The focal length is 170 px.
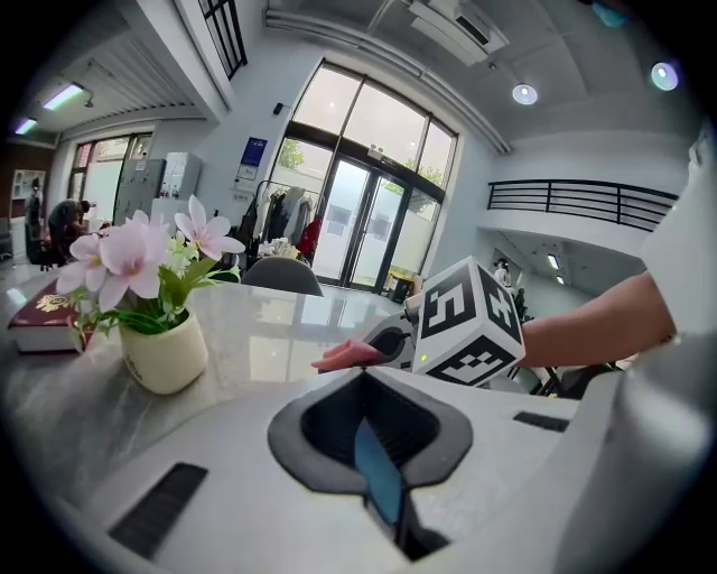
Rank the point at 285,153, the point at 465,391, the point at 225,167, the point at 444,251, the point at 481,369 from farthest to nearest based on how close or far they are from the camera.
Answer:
the point at 444,251, the point at 285,153, the point at 225,167, the point at 481,369, the point at 465,391

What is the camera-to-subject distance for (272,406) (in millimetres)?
59

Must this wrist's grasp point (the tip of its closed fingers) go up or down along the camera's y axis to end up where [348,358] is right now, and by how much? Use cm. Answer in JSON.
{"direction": "down", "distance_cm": 3.5}

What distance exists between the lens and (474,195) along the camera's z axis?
3339 mm

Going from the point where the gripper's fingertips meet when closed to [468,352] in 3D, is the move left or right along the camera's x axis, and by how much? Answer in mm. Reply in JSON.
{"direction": "right", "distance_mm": 61}

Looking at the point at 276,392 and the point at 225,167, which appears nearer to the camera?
the point at 276,392

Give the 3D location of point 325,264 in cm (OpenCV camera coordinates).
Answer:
(-64.9, -38.2, 316.6)

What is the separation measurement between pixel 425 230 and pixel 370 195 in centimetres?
145.8

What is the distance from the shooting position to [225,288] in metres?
0.407

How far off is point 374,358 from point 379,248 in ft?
10.990

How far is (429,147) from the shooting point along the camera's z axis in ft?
10.160

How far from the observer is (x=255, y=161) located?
202.9cm

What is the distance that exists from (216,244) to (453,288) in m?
0.208

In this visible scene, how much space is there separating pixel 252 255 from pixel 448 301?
2.879 m

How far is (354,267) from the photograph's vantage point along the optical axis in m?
3.349

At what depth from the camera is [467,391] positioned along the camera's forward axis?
62mm

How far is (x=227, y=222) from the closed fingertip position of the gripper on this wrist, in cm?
18.6

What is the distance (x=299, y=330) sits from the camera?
0.347 m

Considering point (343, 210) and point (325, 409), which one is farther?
point (343, 210)

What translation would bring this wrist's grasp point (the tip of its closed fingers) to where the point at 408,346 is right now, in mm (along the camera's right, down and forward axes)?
(44, 14, 62)

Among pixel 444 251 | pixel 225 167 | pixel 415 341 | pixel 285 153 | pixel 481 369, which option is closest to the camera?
pixel 481 369

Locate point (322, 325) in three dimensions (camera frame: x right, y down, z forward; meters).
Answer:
(-0.090, 0.100, 0.395)

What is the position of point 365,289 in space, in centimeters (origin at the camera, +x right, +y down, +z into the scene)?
(13.1, 12.1, 355.0)

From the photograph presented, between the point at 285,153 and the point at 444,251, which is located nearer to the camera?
the point at 285,153

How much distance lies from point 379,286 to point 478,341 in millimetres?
3499

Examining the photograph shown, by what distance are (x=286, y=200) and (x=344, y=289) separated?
188.9 cm

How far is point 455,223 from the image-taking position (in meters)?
3.373
